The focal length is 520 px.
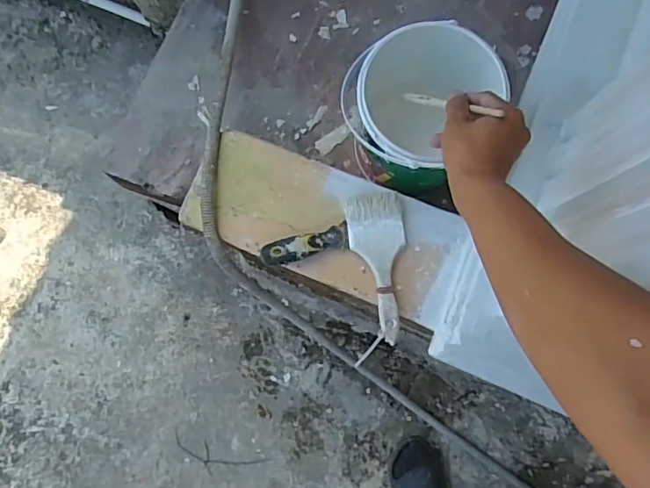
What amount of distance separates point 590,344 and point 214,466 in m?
0.974

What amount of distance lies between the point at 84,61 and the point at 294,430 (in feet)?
3.354

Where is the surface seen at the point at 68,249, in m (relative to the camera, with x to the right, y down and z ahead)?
(-0.591, 0.013, 1.193)

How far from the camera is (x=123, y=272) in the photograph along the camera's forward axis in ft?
3.874

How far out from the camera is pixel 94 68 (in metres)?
1.282

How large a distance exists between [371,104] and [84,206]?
79.8cm

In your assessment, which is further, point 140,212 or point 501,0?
point 140,212

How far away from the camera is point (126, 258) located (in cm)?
118.6

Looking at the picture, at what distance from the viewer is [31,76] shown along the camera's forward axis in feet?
4.209

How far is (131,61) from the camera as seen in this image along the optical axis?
127.7 centimetres

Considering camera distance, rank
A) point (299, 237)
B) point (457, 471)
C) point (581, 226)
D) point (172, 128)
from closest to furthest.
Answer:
1. point (581, 226)
2. point (299, 237)
3. point (172, 128)
4. point (457, 471)

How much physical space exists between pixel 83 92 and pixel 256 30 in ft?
2.066

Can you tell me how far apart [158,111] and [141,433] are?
69.9 centimetres

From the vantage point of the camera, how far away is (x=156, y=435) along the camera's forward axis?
1.115m

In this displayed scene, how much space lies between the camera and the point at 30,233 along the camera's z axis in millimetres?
1202

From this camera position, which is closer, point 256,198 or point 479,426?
point 256,198

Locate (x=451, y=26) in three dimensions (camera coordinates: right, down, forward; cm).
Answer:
(15.8, -27.1, 64.4)

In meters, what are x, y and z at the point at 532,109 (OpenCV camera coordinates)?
(0.286, -0.186, 0.712)

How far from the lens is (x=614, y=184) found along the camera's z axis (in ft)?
1.591

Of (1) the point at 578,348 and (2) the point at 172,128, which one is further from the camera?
(2) the point at 172,128

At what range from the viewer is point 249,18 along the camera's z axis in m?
0.856

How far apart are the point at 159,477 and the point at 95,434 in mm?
169

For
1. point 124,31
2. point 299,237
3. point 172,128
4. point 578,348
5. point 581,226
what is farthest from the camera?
point 124,31
